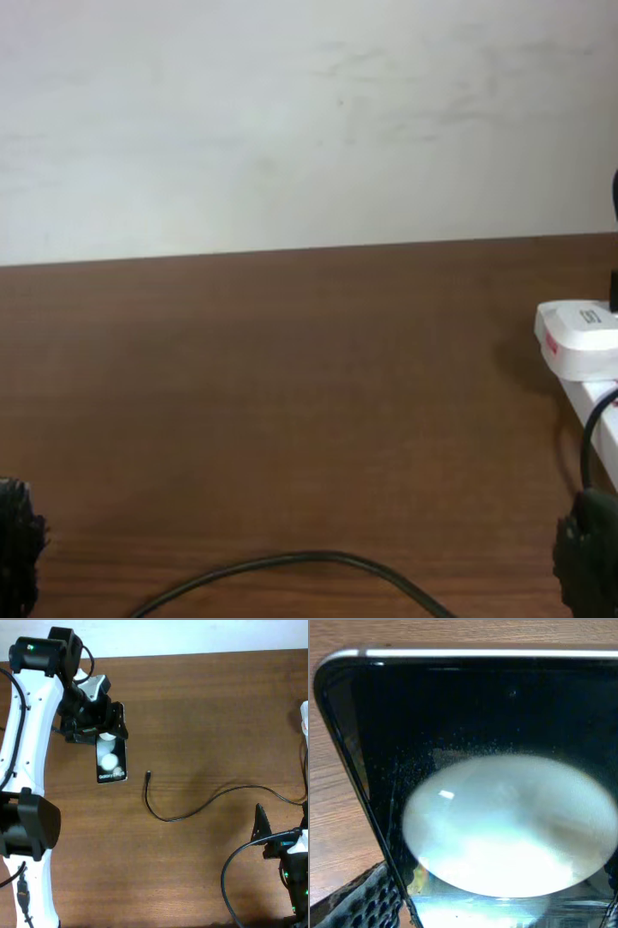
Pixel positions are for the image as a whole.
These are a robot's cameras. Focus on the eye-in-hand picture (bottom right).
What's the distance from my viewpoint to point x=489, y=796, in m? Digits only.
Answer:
0.067
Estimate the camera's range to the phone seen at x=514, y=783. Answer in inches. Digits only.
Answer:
2.5
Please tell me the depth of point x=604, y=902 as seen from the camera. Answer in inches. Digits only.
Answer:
3.5
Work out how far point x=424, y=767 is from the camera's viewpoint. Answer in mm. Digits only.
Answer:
66
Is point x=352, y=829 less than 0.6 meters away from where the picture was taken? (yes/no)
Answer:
yes
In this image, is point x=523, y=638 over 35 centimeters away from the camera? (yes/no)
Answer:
no
